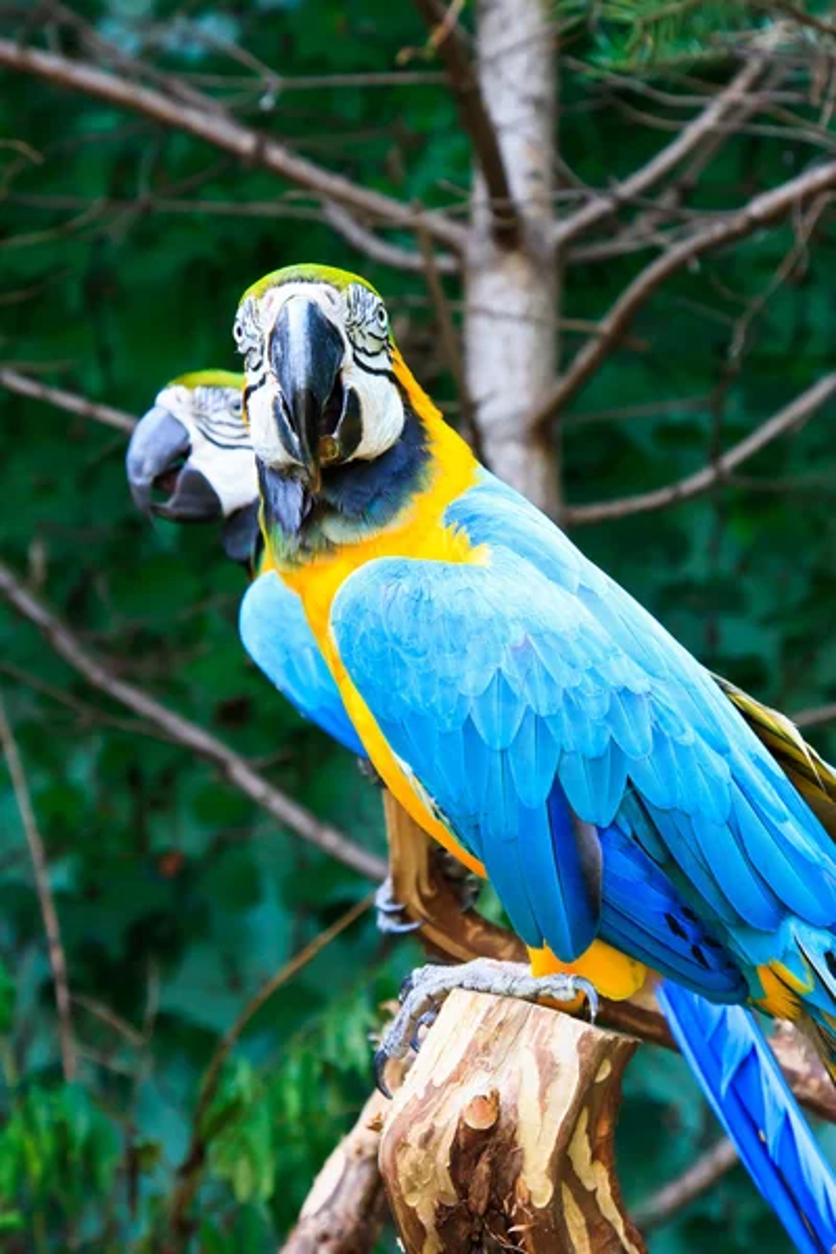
true distance the blue and gold macaw near (224, 492) to the spot at (515, 124) (millimetres): 252
the spot at (218, 7) depth (millimetres): 1237
the spot at (515, 124) depth (from camera) (millimetres): 1060
the blue and gold macaw near (224, 492) z distance from camera (millimetres): 933
nearest pick (the spot at (245, 956), the spot at (431, 479)): spot at (431, 479)
